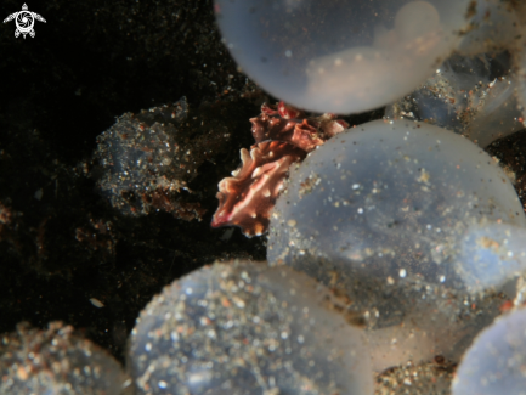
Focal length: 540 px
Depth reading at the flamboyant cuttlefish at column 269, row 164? 2.9 centimeters
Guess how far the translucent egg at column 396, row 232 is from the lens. 2.3 centimeters
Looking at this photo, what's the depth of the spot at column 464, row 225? 2.3 centimeters
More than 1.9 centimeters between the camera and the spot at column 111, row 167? Yes
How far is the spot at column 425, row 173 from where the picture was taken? 2.4 centimeters
